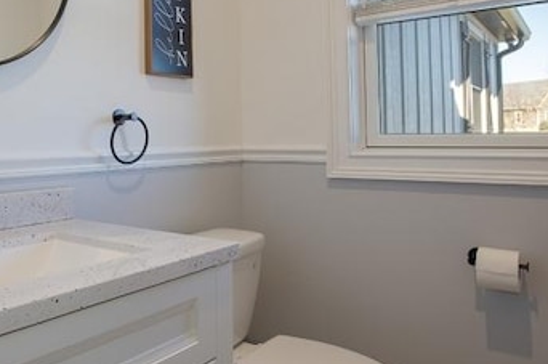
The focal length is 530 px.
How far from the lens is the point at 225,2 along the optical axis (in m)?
2.05

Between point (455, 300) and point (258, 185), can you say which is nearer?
point (455, 300)

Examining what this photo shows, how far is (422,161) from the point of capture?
186cm

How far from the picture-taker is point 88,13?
147cm

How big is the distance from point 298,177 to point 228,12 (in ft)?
2.30

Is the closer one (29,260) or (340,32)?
(29,260)

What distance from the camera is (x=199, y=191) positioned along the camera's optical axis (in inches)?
75.8

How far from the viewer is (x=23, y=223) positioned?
4.10ft

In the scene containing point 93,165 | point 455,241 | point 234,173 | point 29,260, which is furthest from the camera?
point 234,173

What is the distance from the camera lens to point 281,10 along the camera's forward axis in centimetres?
205

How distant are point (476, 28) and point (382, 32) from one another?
0.31 metres

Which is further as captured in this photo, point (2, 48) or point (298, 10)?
point (298, 10)

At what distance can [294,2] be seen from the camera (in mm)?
2019

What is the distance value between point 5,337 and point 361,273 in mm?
1477

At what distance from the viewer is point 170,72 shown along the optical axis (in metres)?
1.74

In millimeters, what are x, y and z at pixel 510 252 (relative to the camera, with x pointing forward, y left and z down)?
(1690, -690, 209)

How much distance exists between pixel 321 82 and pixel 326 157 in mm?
276

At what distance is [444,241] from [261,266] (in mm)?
696

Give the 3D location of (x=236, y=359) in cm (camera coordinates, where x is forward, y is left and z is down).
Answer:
(158, 12, 53)

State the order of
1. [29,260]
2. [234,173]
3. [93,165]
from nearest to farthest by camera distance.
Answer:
1. [29,260]
2. [93,165]
3. [234,173]

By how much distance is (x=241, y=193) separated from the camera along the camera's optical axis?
2.18 metres

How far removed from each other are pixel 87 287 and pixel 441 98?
1520mm

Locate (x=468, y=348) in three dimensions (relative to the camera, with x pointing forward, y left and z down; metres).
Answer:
(1.82, -0.62, 0.54)
